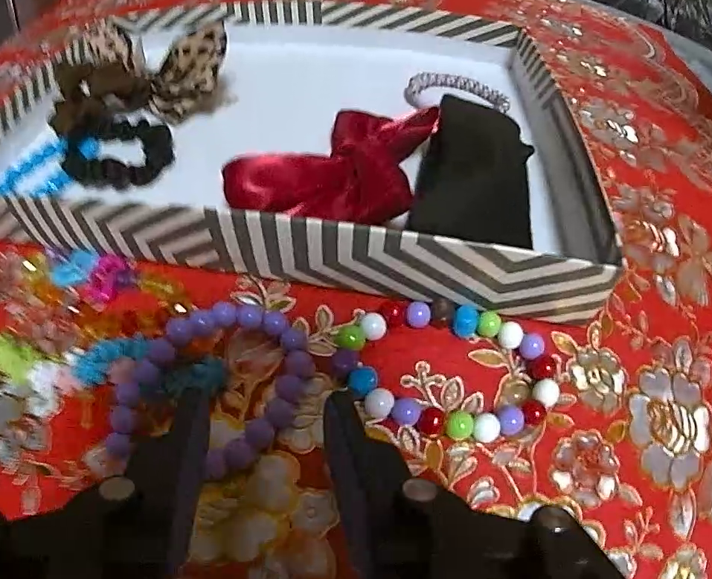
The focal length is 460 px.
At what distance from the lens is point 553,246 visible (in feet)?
0.631

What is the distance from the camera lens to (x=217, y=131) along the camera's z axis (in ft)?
0.774

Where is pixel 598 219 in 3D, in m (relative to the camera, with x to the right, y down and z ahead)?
(0.099, -0.027, 0.163)

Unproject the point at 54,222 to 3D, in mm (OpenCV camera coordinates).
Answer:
(-126, -29, 161)

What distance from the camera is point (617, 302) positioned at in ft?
0.584

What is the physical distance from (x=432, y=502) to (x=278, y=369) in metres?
0.089

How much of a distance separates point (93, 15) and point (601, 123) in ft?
1.838

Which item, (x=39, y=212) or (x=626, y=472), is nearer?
(x=626, y=472)

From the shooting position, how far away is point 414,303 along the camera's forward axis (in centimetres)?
16.4

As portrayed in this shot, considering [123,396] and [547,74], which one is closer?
[123,396]

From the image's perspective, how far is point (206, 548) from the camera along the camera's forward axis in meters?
0.116

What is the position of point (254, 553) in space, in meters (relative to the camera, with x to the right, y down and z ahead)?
(-0.027, 0.078, 0.116)

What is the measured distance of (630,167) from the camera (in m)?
0.239

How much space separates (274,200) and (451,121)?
9.0 cm

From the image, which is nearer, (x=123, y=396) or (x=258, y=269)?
(x=123, y=396)

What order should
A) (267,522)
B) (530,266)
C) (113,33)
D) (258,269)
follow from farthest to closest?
(113,33) > (258,269) > (530,266) > (267,522)

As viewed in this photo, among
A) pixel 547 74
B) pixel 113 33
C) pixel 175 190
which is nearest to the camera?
pixel 175 190

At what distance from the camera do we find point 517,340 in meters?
0.157

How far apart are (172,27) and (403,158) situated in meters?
0.239

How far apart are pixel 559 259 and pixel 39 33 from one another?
62.0 centimetres

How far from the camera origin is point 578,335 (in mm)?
168

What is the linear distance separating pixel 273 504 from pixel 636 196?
241mm

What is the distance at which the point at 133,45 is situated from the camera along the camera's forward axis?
264 millimetres
